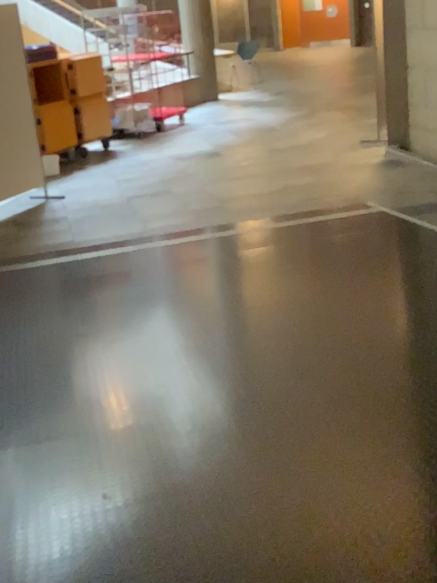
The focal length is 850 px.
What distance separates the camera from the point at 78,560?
2.52 meters

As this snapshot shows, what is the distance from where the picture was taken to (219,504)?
273cm

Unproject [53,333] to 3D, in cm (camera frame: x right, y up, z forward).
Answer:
(-87, -22, 449)

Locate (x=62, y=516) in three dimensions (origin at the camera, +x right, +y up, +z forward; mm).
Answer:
(-500, -712, 2772)

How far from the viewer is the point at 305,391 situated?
3.48 metres

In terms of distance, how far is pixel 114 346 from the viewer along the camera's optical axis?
422cm

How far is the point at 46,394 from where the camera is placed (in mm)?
3744

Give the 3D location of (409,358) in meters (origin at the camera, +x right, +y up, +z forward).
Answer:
(0.81, -0.28, 3.68)

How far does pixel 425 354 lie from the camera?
3.68 meters

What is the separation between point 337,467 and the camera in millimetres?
2881

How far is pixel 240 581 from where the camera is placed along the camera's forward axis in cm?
235

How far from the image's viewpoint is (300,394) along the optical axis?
3.45 m
